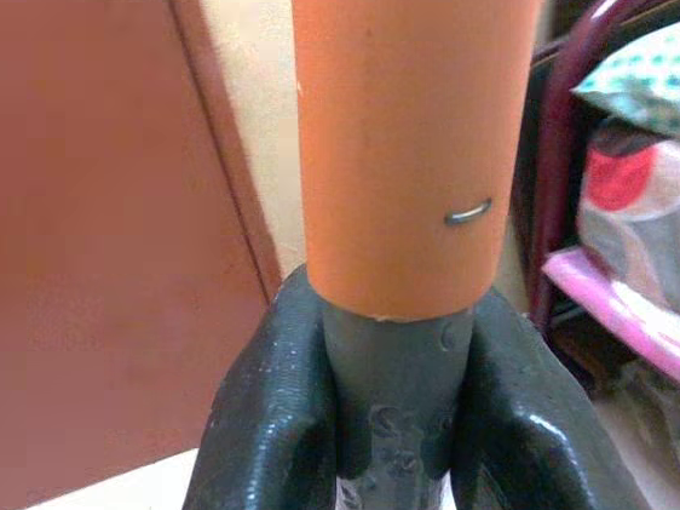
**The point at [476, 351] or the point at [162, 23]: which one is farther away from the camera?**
point at [162, 23]

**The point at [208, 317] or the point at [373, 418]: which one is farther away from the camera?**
point at [208, 317]

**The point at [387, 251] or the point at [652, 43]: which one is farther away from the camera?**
point at [652, 43]

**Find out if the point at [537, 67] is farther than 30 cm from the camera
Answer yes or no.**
Yes.

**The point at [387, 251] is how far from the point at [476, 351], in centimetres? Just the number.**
2.3

